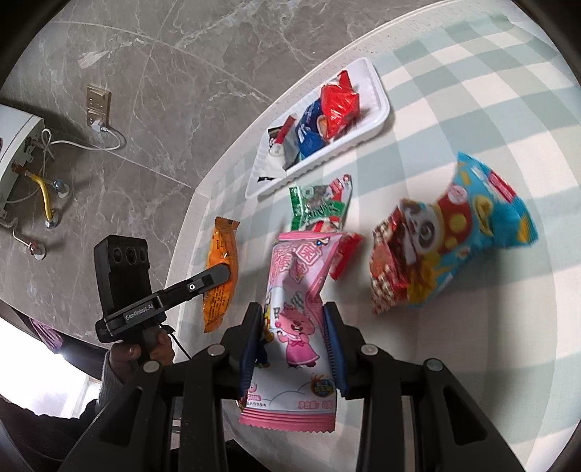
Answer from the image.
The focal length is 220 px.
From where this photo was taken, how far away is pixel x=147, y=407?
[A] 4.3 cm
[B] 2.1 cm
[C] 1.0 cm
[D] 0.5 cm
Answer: A
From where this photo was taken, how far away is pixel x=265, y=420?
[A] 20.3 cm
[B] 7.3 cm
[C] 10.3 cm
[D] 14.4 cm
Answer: B
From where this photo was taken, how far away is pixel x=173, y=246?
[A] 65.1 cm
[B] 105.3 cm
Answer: A
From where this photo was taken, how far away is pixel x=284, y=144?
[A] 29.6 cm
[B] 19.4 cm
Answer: A
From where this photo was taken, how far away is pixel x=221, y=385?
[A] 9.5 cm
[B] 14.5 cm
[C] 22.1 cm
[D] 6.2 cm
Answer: D
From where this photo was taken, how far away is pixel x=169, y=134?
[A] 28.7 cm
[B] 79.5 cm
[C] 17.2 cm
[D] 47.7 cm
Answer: D
